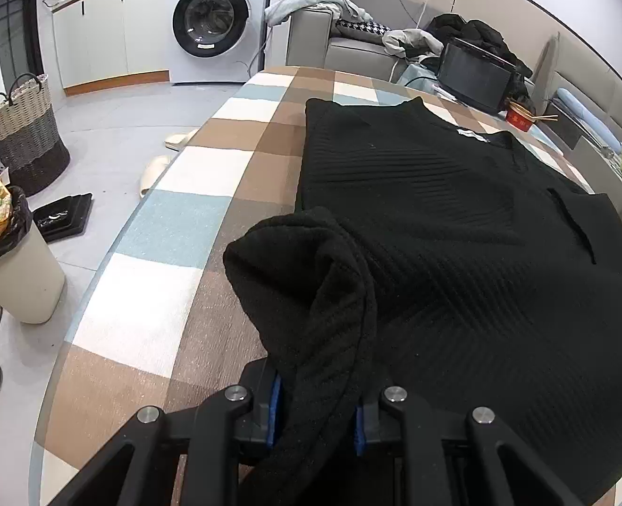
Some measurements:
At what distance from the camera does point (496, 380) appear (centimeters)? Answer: 13.0 cm
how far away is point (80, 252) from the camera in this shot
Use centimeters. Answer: 78.7 cm
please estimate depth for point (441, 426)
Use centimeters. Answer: 6.3 cm
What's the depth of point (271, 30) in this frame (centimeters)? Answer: 142.0 cm
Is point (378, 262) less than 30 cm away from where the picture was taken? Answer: yes
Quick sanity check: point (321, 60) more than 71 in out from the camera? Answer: no
